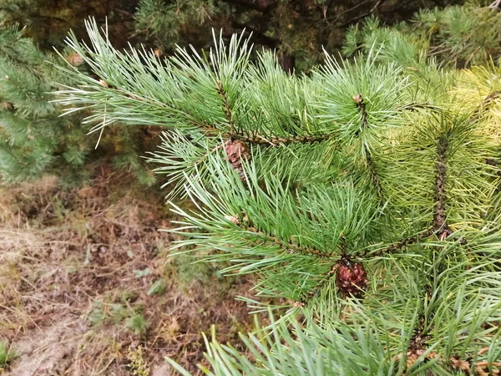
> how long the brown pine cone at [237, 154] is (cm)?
4 cm.
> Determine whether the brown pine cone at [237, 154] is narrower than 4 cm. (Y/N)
Y.
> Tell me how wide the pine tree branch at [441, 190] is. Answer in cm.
1 cm.
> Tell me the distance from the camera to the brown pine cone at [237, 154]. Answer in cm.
46 cm.
